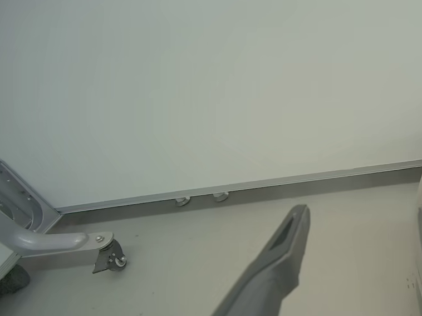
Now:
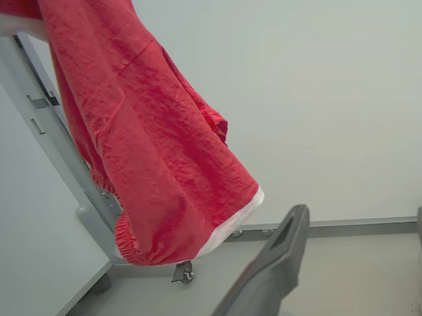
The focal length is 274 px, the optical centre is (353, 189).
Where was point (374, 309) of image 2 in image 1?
[358, 288]
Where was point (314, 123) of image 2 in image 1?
[247, 31]
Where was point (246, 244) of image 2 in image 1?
[195, 214]
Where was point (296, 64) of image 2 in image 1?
out of view
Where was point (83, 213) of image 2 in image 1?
out of view
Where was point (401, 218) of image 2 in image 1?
[393, 165]
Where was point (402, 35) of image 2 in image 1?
out of view
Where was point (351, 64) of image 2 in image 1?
out of view
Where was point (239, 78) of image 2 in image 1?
out of view
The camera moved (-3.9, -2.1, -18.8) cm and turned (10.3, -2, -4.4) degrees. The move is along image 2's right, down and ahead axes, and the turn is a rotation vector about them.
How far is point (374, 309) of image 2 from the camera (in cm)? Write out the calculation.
In image 1: (358, 288)
Lens distortion: small
Corrected for the turn = (358, 288) rotated by (-10.3, 2, 4.4) degrees = (358, 349)
Disparity in y = 349 - 309 = 40 px
Pixels from centre = 349 - 189 = 160 px
Depth = (focal length * move down - pixels from centre * move ahead) / disparity = (274 * (-2.1) - 160 * (-18.8)) / 40 = (-575.4 - (-3008)) / 40 = 2432.6 / 40 = 60.8 cm
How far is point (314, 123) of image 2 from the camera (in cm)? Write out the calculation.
In image 1: (247, 31)
Lens distortion: small
Corrected for the turn = (247, 31) rotated by (-10.3, 2, 4.4) degrees = (275, 86)
Disparity in x = 275 - 314 = -39 px
Pixels from centre = 275 - 353 = -78 px
Depth = (focal length * move right - pixels from centre * move ahead) / disparity = (274 * (-3.9) - (-78) * (-18.8)) / (-39) = (-1068.6 - 1466.4) / (-39) = -2535 / (-39) = 65.0 cm
